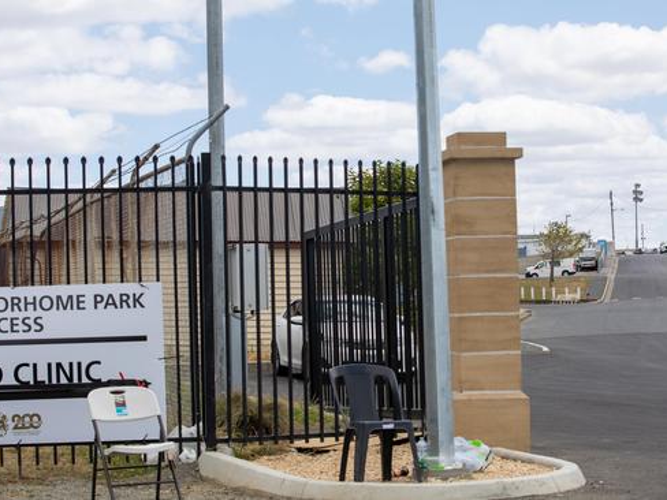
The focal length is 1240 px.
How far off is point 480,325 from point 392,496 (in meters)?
2.78

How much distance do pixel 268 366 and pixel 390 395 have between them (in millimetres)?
12912

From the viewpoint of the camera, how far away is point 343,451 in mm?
9126

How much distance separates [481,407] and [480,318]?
79cm

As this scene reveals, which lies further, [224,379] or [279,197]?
[279,197]

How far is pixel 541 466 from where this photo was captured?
394 inches

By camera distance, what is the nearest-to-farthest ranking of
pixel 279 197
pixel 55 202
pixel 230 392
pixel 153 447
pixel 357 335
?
pixel 153 447 < pixel 230 392 < pixel 357 335 < pixel 55 202 < pixel 279 197

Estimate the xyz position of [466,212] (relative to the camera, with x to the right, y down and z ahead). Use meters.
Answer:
(1.20, -0.34, 11.18)

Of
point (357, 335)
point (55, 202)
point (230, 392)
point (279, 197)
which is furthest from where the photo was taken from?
point (279, 197)

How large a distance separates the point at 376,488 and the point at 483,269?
2.98 m

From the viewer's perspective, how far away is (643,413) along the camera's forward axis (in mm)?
15716

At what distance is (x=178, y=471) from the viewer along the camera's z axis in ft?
33.7

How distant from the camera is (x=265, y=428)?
11.1 metres

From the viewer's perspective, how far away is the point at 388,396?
1169 centimetres

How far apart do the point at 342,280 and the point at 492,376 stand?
121 inches

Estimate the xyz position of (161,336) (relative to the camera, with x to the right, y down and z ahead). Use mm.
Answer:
(-1420, 719, 10274)

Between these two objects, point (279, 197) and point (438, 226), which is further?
point (279, 197)

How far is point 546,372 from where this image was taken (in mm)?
24125

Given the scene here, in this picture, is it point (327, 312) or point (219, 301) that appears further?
point (327, 312)

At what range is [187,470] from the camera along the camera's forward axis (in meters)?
10.3

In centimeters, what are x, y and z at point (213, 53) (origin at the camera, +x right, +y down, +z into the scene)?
(-119, -195, 1235)

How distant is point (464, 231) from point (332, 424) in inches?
103

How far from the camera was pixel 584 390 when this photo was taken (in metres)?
19.7
